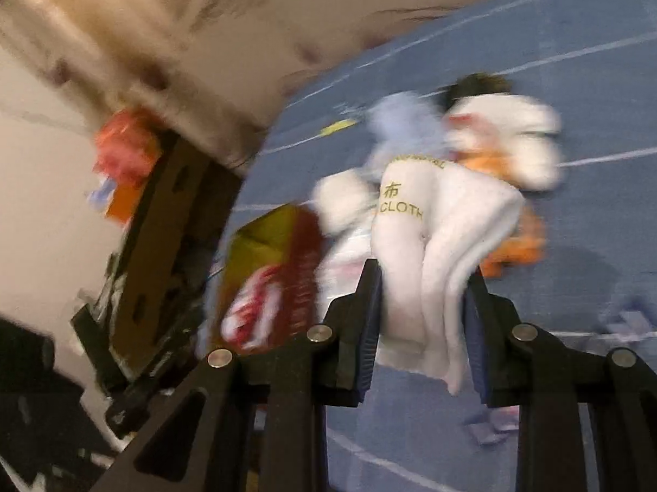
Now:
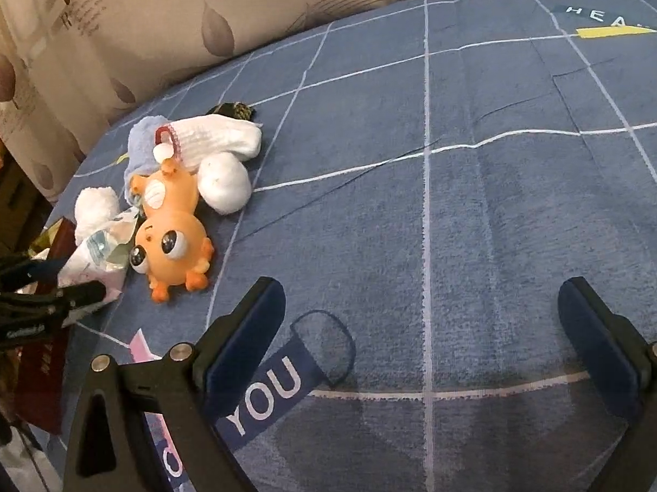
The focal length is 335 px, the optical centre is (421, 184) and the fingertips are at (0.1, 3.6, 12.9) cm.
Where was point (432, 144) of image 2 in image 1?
out of view
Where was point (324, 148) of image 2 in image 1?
[603, 126]
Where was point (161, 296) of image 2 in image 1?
[492, 273]
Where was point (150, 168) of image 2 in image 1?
[432, 150]
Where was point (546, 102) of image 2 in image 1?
out of view
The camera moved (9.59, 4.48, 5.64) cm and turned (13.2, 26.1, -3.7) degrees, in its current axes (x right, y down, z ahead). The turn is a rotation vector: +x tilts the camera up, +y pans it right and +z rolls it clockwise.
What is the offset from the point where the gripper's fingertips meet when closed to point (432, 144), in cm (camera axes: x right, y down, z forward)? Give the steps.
Same point in image 1: out of view, so can't triangulate
Estimated depth ≈ 19.3 cm
Right of the camera = (x - centre x) * depth / focal length = (432 - 421) * 19.3 / 335 = 0.6 cm
Down from the camera = (y - centre y) * depth / focal length = (144 - 184) * 19.3 / 335 = -2.3 cm
From the fingertips = (right, down, depth) - fingertips = (0.6, -2.3, 19.3) - (0.1, 3.6, 12.9) = (0.5, -5.9, 6.4) cm
Between the fingers? no
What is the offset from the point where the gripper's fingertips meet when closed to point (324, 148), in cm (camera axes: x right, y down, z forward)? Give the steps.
Same point in image 1: (603, 126)
Lens distortion: too large to triangulate
Estimated depth ≈ 21.9 cm
Right of the camera ≈ -6.5 cm
Down from the camera ≈ -2.5 cm
From the fingertips = (right, down, depth) - fingertips = (-6.5, -2.5, 21.9) - (0.1, 3.6, 12.9) = (-6.6, -6.1, 9.0) cm
Between the fingers? no
